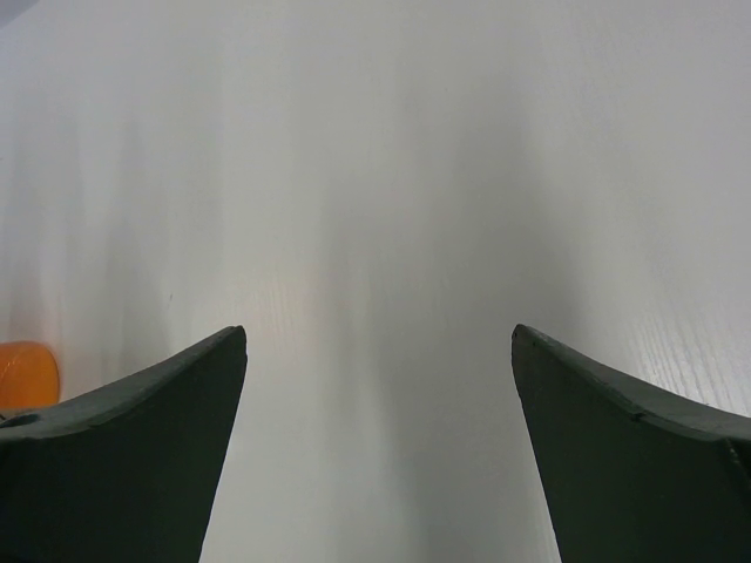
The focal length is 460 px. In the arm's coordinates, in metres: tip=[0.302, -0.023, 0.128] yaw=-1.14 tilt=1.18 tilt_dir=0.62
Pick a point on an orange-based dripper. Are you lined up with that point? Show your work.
Orange-based dripper: at (29, 378)
Where the gripper would land if lowered straight down: (459, 353)
Offset right in the image ≈ -0.343 m
Offset up in the image ≈ -0.009 m
Image right, in the arm's axes = (cos(yaw), sin(yaw)) = (cos(-1.14), sin(-1.14)) = (0.418, -0.909)
Image up, in the arm's axes = (-sin(yaw), cos(yaw)) = (0.909, 0.418)
Move = offset right × image right + offset up × image up = -0.343 × (0.418, -0.909) + (-0.009) × (0.909, 0.418) = (-0.152, 0.308) m
Target = tip + move = (0.302, -0.023) + (-0.152, 0.308) = (0.150, 0.285) m
Length of the move = √((-0.152)² + 0.308²) = 0.343 m
Lined up (within 0.02 m)? 0.343 ≥ 0.02, so no
